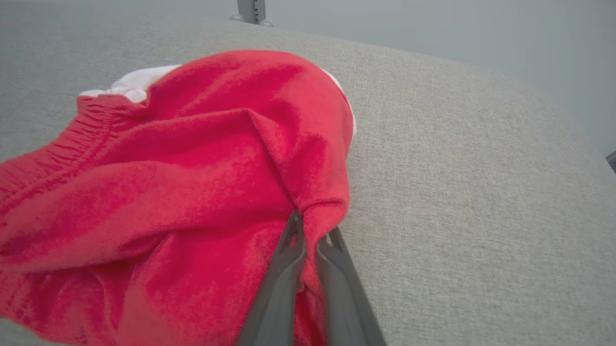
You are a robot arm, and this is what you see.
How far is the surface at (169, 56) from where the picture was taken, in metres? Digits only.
0.22

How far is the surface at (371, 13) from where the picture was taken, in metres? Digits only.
0.53

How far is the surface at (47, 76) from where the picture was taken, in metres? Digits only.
0.18

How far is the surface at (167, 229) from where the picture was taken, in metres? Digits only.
0.11

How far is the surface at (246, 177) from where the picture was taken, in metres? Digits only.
0.11

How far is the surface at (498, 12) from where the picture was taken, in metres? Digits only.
0.48

